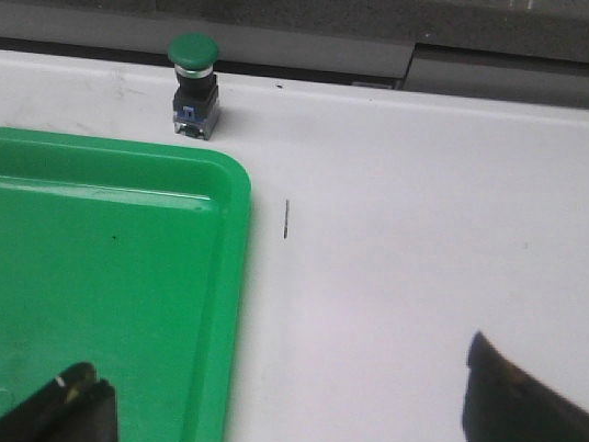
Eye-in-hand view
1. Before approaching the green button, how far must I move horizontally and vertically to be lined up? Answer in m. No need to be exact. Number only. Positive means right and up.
[-0.07, 0.07]
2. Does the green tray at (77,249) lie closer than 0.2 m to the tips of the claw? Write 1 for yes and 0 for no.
0
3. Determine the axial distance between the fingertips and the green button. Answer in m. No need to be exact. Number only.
0.33
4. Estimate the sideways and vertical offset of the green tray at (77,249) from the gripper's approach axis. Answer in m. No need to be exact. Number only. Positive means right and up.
[-0.14, -0.06]
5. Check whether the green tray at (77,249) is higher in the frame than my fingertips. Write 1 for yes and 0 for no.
1
